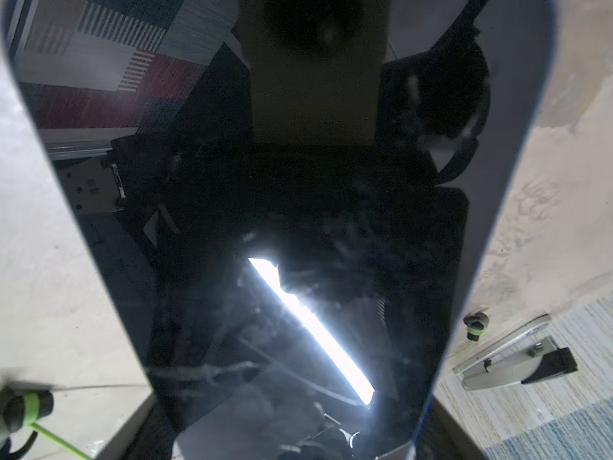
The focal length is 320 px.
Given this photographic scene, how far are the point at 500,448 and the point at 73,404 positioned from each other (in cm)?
57.3

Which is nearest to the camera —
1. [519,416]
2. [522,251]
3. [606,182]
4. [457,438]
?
[457,438]

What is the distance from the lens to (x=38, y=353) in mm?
125

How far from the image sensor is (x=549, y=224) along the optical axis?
190mm

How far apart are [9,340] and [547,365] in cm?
47.9

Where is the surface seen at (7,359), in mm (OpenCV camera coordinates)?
(-116, 47, 122)

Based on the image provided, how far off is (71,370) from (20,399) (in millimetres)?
25

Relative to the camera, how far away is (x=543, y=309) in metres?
0.361

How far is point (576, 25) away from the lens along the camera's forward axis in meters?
0.093

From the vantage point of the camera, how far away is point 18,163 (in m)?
0.072

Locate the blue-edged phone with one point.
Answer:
(280, 172)

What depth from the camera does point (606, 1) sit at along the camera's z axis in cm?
9.0

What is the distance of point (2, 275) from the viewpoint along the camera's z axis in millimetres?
93

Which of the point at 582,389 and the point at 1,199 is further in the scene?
the point at 582,389

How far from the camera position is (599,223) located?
0.704 ft

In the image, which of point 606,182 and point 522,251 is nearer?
point 606,182

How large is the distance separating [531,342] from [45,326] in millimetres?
490

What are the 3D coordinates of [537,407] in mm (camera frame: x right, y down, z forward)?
(336, 240, 468)
